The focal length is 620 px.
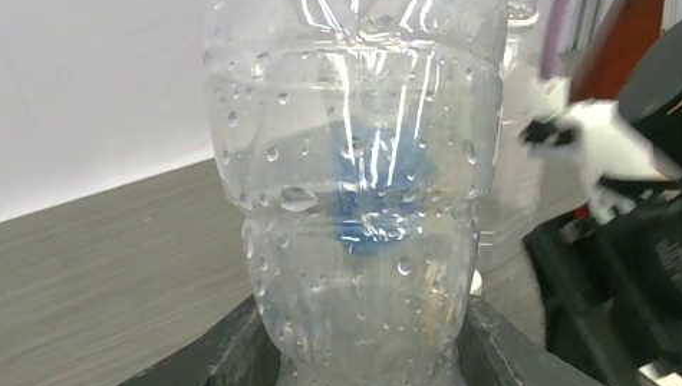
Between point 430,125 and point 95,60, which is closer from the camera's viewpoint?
point 430,125

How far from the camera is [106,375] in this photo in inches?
17.93

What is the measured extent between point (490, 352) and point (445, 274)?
0.016m

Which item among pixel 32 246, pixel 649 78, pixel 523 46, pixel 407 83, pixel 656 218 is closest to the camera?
pixel 407 83

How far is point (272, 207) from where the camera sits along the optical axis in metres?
0.106

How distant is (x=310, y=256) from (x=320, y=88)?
2.8 cm

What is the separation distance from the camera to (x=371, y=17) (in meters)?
0.103

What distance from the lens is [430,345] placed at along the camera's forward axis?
4.31 inches

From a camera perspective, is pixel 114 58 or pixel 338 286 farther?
pixel 114 58

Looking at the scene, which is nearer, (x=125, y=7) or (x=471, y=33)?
(x=471, y=33)

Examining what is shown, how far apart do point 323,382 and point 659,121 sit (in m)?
0.176

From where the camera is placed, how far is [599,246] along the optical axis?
0.295 metres

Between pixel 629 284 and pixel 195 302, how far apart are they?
1.137ft

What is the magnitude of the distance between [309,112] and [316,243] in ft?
0.072

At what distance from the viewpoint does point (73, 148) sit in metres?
0.636

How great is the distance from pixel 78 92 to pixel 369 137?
57.6 centimetres

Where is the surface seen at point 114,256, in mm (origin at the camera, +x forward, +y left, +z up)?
(567, 203, -58)

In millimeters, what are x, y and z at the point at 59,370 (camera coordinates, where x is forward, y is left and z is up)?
(461, 207, -132)

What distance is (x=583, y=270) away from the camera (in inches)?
11.93

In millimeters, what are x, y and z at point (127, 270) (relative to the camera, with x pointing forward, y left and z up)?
(550, 186, -68)

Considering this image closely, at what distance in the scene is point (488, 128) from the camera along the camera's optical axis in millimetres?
111

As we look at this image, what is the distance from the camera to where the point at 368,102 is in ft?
0.336

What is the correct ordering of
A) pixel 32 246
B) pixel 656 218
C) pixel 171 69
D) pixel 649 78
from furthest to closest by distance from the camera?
pixel 171 69 → pixel 32 246 → pixel 656 218 → pixel 649 78
